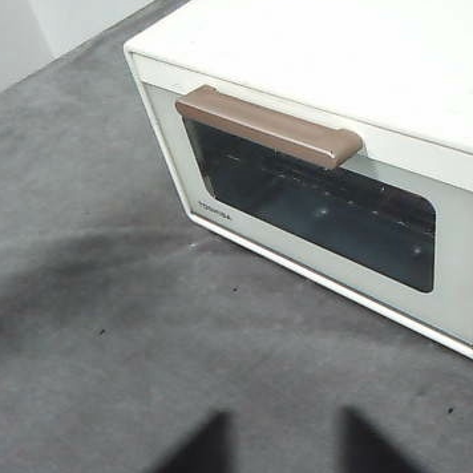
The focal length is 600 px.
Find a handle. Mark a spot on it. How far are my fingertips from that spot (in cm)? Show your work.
Where the fingertips would meet: at (287, 427), depth ≈ 12.3 cm
Handle: at (327, 146), depth ≈ 34.3 cm
Ahead = object depth - fingertip depth = 34.3 - 12.3 = 22.0 cm
Right of the fingertips ≈ 2.4 cm
Down from the fingertips ≈ -10.8 cm
Distance = sqrt(ahead^2 + right^2 + down^2) = sqrt(22.0^2 + 2.4^2 + (-10.8)^2) = 24.6 cm
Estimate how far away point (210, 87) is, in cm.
41.1
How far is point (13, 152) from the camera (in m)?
0.755
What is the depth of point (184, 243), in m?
0.591
